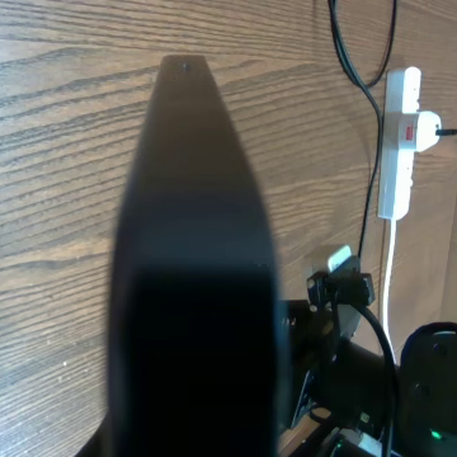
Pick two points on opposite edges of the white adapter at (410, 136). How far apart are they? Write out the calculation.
Actual size ≈ 20.2 cm
Edges: (406, 213), (415, 67)
Apparent size = √((415 − 406)² + (213 − 67)²) = 146 px
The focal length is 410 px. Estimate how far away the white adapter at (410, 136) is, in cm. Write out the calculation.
Distance = focal length × actual size / apparent size = 410 × 20.2 / 146 = 56.7 cm
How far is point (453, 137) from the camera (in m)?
0.785
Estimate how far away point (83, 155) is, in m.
0.266
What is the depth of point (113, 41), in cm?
26.6
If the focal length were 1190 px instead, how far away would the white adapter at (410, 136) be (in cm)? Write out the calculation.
Distance = focal length × actual size / apparent size = 1190 × 20.2 / 146 = 164.6 cm
